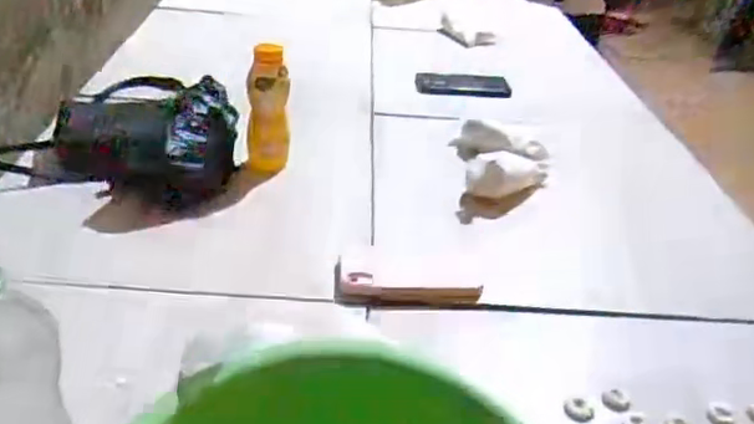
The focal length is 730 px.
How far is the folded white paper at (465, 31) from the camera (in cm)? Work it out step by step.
Edge pixels: (440, 18), (495, 42)
True span ~ 13.3 cm
Apparent span = sqrt((495 - 440)**2 + (42 - 18)**2) = 60 px
Depth = focal length * true span / apparent span = 730 * 13.3 / 60 = 161.8 cm
